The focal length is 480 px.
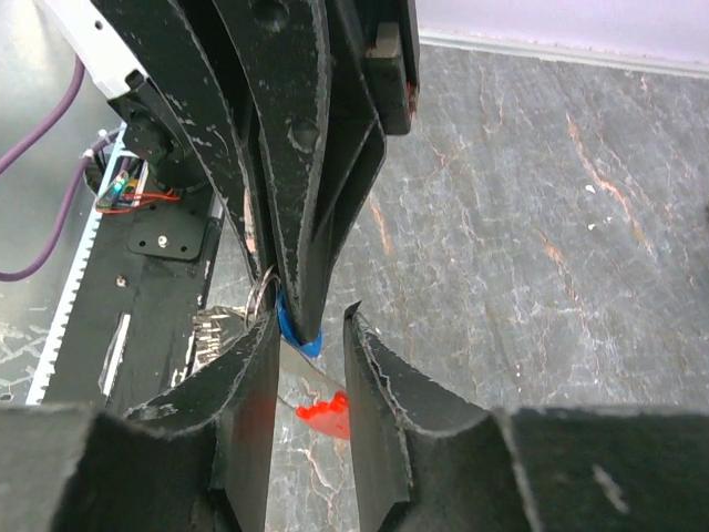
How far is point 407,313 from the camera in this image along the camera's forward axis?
0.45m

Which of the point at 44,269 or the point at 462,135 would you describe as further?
the point at 462,135

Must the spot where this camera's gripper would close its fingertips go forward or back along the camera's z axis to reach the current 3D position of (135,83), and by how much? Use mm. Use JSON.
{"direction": "forward", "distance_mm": 183}

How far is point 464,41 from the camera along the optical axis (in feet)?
2.00

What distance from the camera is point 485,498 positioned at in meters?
0.04

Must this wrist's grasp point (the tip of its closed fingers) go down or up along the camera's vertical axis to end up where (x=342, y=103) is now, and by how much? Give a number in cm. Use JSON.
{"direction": "up", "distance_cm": 6.6}

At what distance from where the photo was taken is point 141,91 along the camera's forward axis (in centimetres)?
33.0

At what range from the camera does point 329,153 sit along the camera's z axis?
154 millimetres

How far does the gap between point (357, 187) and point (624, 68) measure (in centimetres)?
58.8

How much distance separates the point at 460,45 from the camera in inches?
23.66

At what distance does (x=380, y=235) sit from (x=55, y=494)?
1.503 feet

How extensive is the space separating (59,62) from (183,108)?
0.53 metres

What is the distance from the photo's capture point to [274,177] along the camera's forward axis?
0.426ft

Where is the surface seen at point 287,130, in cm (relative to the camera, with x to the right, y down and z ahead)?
(-1.7, -3.4, 11.9)

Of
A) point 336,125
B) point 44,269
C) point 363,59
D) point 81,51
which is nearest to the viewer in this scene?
point 363,59

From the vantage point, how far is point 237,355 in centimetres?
10.3

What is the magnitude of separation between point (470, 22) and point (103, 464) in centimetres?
72.7

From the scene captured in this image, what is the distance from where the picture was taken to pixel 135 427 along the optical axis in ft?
0.13

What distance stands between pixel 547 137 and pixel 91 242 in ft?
1.64

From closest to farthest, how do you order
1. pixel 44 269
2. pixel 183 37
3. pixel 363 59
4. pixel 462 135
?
pixel 183 37, pixel 363 59, pixel 44 269, pixel 462 135

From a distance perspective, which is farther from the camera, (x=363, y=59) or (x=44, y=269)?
(x=44, y=269)

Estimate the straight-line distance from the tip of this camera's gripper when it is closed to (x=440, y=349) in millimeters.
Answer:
315

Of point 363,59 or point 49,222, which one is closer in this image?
point 363,59

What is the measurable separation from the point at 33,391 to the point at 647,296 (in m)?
0.57

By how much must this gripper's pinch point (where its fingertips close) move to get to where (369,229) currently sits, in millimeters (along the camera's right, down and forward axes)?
(28, -53, 335)

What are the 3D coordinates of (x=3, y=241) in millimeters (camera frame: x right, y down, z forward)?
(-335, -24, 428)

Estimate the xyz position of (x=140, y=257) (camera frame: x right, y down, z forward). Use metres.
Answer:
(-0.203, -0.008, 0.437)
